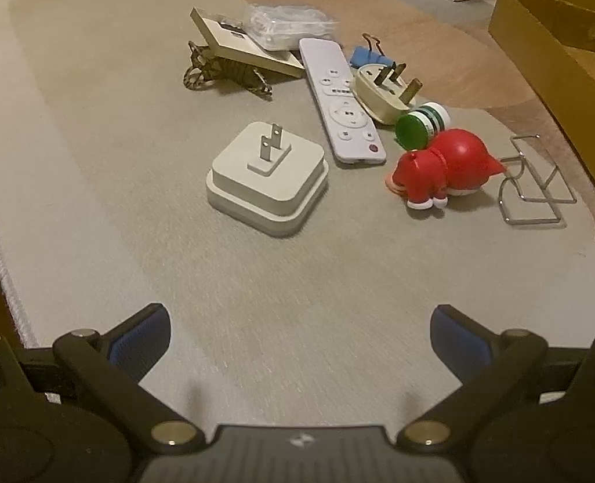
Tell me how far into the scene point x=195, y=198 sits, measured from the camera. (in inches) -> Approximately 10.7in.
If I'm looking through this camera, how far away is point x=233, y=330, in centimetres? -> About 22.3cm from the camera.
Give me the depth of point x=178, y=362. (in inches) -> It's 8.3in away.
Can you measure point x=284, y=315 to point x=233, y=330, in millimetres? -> They're about 28mm apart.
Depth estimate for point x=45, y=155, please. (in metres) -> Close to 0.285m.
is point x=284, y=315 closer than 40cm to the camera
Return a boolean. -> True
